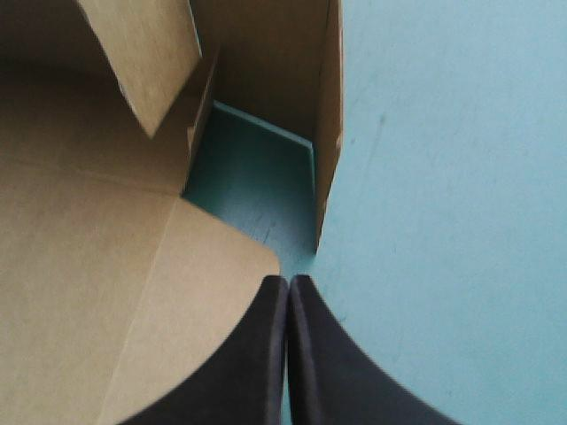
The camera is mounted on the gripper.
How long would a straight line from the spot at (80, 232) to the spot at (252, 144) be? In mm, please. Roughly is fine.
159 millimeters
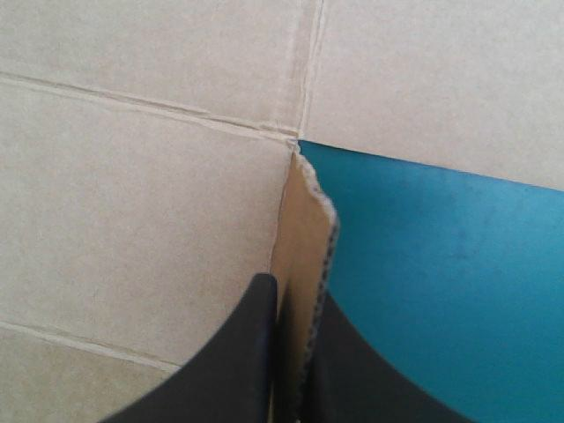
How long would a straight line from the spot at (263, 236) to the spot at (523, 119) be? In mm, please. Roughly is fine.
101 millimeters
